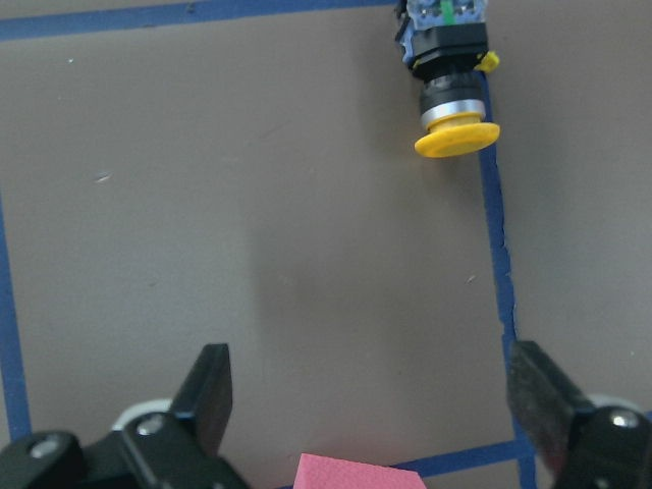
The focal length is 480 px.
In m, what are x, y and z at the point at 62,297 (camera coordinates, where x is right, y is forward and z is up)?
(-0.125, 0.219, -0.025)

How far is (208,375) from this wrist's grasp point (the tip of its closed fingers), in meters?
0.056

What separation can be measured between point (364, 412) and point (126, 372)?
0.114m

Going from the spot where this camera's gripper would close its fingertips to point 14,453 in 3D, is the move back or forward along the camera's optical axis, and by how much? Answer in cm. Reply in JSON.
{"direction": "back", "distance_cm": 6.7}

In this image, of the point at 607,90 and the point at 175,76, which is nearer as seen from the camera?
the point at 175,76

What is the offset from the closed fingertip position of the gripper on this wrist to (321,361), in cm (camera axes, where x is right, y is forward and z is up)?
(-1.8, 7.3, -1.9)

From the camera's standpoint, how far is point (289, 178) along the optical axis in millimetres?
231

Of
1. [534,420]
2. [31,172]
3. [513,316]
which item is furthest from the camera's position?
[513,316]

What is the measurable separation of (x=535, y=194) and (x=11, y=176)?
25.3cm

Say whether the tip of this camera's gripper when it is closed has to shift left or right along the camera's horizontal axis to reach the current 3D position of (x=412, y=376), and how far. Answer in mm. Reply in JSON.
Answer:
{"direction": "right", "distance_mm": 27}

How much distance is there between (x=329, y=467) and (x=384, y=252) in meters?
0.104

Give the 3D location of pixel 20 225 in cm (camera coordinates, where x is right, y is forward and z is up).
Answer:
(-14.3, 21.7, 0.8)

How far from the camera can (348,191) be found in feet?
0.770

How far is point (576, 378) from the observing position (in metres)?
0.247

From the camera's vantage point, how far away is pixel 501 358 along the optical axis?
0.242m

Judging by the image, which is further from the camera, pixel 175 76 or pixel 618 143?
pixel 618 143

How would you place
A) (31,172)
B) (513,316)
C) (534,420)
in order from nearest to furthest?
(534,420) → (31,172) → (513,316)

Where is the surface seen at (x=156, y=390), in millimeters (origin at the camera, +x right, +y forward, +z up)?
(-83, 223, -69)

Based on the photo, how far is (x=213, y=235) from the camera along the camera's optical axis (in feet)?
0.744

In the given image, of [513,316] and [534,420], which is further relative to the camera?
[513,316]

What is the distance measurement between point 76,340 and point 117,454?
0.145 m

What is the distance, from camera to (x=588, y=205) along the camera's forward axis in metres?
0.249

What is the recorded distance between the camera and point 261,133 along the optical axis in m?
0.230

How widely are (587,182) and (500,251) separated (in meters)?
0.060

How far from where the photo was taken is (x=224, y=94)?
22.8cm

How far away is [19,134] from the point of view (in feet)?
0.713

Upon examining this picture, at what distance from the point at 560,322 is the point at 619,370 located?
0.042 meters
